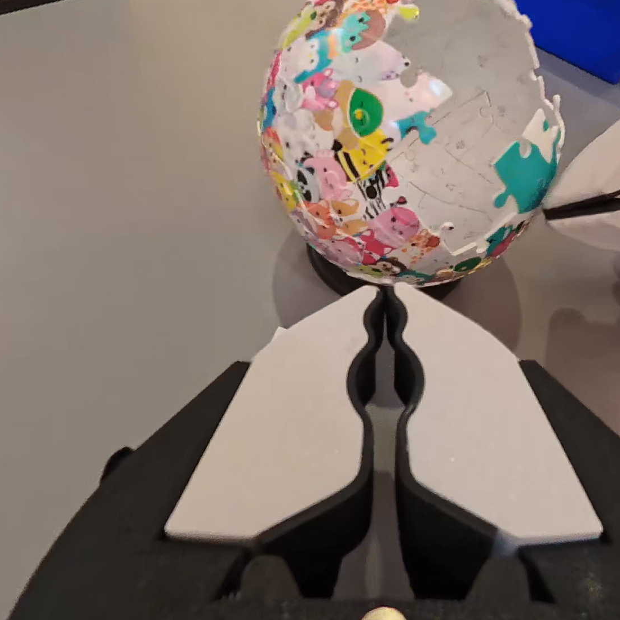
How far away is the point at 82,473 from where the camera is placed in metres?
0.191

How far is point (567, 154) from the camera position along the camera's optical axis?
308 mm

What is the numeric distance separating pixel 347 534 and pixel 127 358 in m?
0.170

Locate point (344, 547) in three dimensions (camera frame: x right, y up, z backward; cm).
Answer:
(0.6, -3.9, -7.2)

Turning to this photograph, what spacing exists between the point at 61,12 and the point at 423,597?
17.56 inches

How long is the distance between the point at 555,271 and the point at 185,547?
0.818ft

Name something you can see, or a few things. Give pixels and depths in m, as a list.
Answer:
- puzzle ball (347,127): 0.148 m
- grey worktop (54,191): 0.276 m

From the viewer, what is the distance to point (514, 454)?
6.9 centimetres

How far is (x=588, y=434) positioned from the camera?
0.230 feet

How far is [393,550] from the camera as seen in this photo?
170 mm

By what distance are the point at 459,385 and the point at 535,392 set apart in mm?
14

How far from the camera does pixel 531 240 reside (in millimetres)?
260

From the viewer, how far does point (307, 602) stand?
0.052m

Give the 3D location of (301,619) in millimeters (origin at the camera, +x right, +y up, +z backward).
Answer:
(0, -35, -50)

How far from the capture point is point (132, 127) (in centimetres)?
30.9
